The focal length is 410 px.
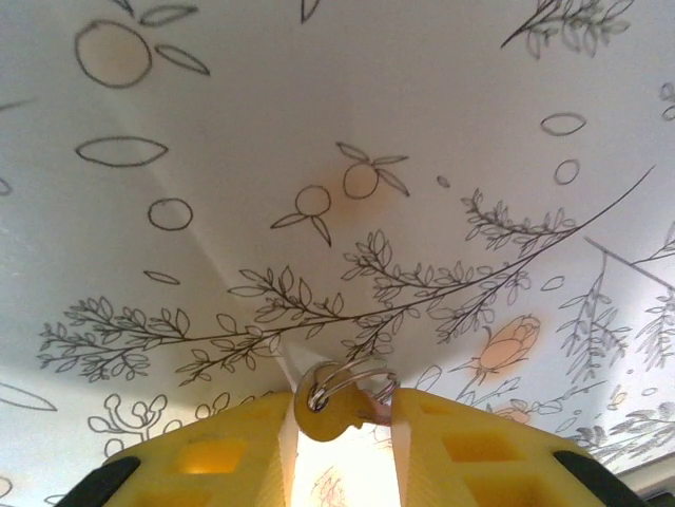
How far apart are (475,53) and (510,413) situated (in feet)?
0.348

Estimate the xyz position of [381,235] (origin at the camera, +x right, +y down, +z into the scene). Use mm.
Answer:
(8, -3, 79)

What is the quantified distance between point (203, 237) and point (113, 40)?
0.029m

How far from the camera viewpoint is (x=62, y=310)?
2.54 inches

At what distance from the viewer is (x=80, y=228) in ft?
0.197

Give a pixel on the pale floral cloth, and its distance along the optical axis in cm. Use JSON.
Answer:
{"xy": [265, 275], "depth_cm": 7.4}

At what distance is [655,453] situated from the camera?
0.612 ft

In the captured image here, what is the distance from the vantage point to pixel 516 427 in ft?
0.234

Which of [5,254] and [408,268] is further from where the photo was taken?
[408,268]

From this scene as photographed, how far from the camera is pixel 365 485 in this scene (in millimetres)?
118

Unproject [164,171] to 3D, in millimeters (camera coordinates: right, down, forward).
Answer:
(-26, -12, 60)

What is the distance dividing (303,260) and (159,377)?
3.5cm

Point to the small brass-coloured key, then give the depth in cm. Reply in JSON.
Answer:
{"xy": [325, 406], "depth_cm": 9.0}

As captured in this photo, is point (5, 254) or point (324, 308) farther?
point (324, 308)

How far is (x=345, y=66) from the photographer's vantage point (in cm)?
6.2

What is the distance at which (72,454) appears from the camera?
0.078 meters

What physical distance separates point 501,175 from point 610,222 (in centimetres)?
3.9

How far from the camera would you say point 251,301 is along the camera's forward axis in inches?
2.99
